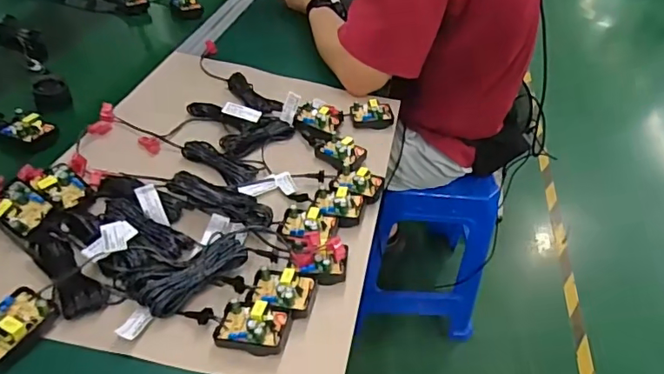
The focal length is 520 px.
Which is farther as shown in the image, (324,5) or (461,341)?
(461,341)

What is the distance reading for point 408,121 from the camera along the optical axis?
100.0 centimetres

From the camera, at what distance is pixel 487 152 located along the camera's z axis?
1128 mm

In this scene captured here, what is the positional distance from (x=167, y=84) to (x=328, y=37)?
264 millimetres

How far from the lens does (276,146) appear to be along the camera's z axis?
0.678 metres

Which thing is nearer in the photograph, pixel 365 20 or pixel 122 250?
pixel 122 250

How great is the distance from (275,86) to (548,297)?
1172mm

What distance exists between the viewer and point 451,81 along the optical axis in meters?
0.932

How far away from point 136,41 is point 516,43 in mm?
698

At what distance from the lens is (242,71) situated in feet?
2.595

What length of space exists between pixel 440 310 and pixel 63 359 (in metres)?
1.010

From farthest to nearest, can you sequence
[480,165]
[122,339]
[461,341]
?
1. [461,341]
2. [480,165]
3. [122,339]

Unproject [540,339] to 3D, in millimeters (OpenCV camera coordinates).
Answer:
(600, 439, 1471)

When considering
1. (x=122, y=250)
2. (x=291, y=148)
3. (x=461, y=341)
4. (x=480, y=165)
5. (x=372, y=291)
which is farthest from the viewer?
(x=461, y=341)

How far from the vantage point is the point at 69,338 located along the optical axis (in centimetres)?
45.7

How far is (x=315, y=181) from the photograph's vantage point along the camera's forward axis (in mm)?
627

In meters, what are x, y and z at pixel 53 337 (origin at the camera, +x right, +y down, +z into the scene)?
(-0.225, 0.122, 0.456)

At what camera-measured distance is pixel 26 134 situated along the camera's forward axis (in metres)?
0.633

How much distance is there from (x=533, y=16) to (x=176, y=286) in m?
0.762

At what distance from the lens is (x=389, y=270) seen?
1406 mm

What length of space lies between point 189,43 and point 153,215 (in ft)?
1.385

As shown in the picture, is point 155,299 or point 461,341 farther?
point 461,341

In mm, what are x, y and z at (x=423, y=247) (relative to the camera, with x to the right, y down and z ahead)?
(315, 206, 1769)
